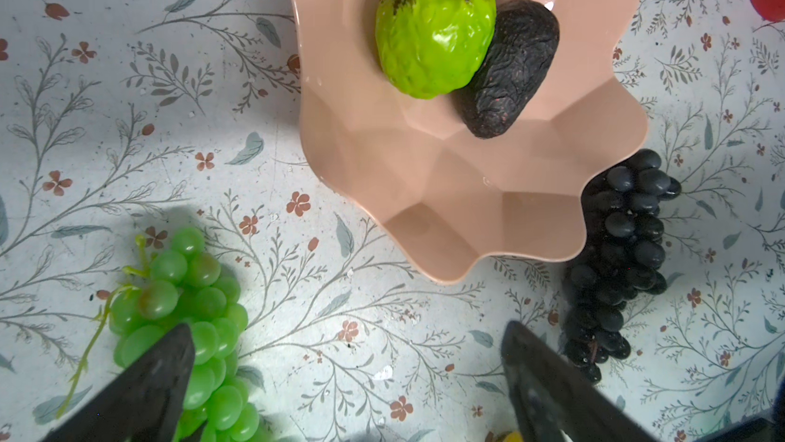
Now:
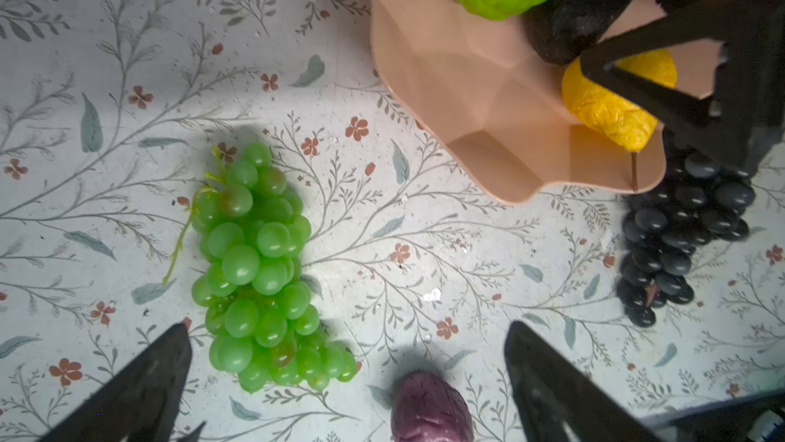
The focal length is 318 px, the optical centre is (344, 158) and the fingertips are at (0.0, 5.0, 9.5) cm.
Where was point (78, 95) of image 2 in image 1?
out of view
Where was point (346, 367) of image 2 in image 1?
out of view
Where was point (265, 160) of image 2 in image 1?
[197, 246]
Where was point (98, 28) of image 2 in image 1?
[11, 111]
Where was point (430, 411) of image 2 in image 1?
out of view
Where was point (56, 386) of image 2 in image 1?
out of view
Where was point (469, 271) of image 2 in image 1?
[420, 343]
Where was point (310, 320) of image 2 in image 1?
[248, 423]
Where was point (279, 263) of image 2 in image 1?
[206, 368]
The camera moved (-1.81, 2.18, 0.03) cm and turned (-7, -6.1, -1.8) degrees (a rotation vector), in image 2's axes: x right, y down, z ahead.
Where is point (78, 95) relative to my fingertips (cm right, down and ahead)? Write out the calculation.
Match in image 1: out of view, so can't triangulate
Depth by eye ≈ 20.2 cm
Right of the camera ≈ -17.0 cm
Down from the camera ≈ -3.8 cm
Offset = (right, down, depth) - fingertips = (-17.0, -3.8, 20.2) - (0.0, 5.0, 9.5) = (-17.0, -8.8, 10.7) cm
Is that point where the fingertips would close? no
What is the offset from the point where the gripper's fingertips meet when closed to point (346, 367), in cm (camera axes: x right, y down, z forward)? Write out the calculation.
Match in image 1: out of view, so can't triangulate
Depth by eye ≈ 23.4 cm
Right of the camera ≈ 0.2 cm
Down from the camera ≈ 14.4 cm
Offset = (right, down, depth) - fingertips = (0.2, 14.4, 23.4) - (0.0, 5.0, 9.5) = (0.2, 9.4, 13.9) cm
Is that point where the fingertips would close? no
